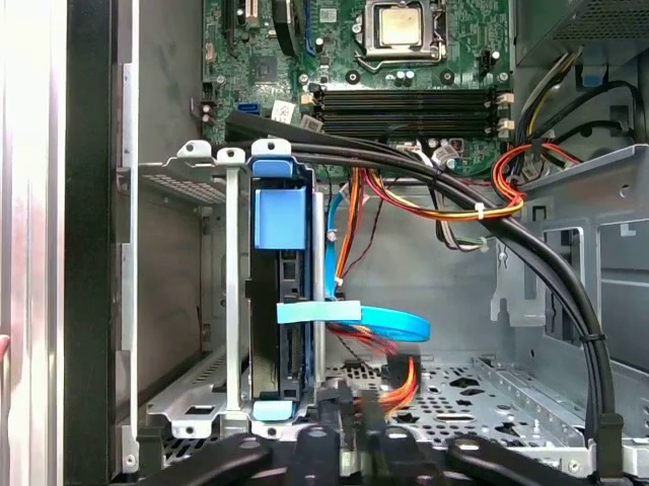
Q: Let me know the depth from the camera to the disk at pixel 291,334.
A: 17.9 cm
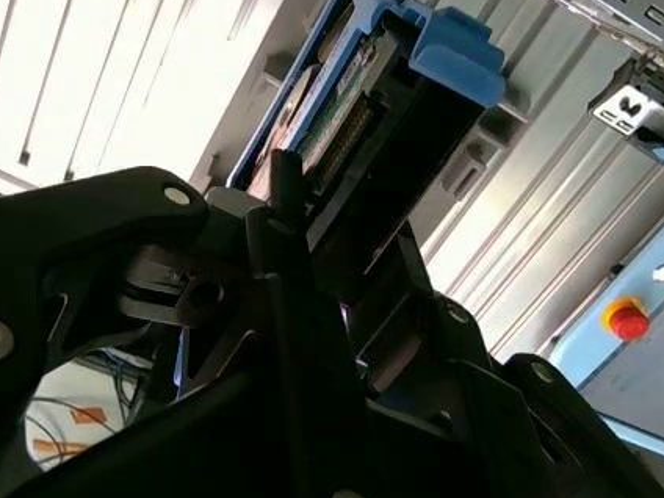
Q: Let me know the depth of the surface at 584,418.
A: 11.4 cm
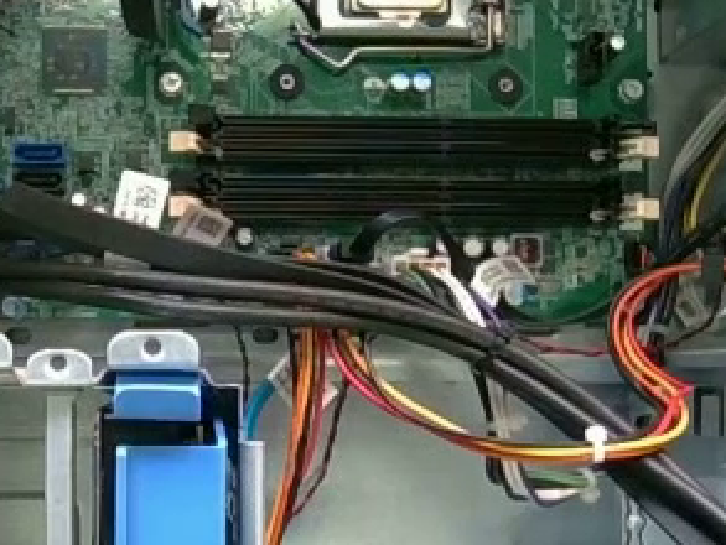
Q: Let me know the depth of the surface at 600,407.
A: 26.6 cm
